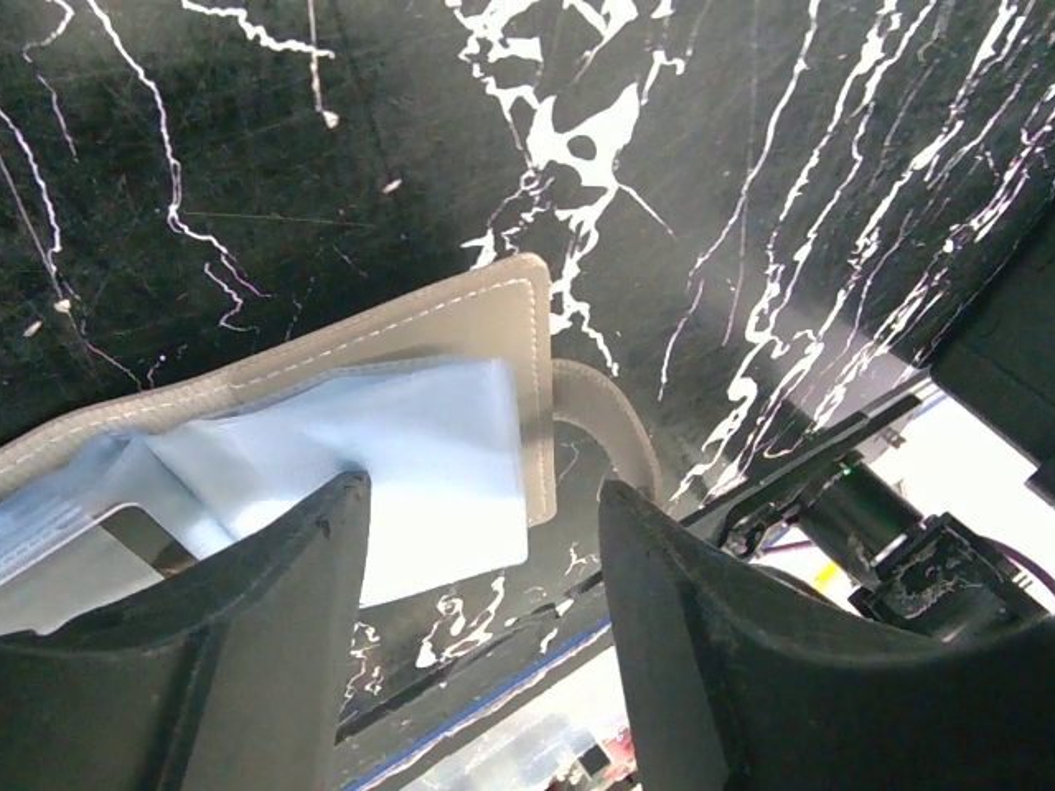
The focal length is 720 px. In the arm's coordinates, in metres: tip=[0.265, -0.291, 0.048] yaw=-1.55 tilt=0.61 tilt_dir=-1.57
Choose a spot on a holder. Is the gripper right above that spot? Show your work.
Holder: pixel (457, 322)
Where the gripper would land: (465, 468)
Gap right in the picture ~ 0.005 m
Gap up in the picture ~ 0.034 m
Picture right, in the arm's axes = (cos(yaw), sin(yaw)) = (cos(-1.55), sin(-1.55)) = (0.021, -1.000)
Picture up, in the arm's axes = (-sin(yaw), cos(yaw)) = (1.000, 0.021)
Move = gap right * picture right + gap up * picture up = 0.005 * (0.021, -1.000) + 0.034 * (1.000, 0.021) = (0.034, -0.004) m
Goal = tip + move = (0.265, -0.291) + (0.034, -0.004) = (0.299, -0.295) m
Distance to move = sqrt(0.034**2 + (-0.004)**2) = 0.034 m
Lined up (within 0.02 m)? 0.034 >= 0.02, so no
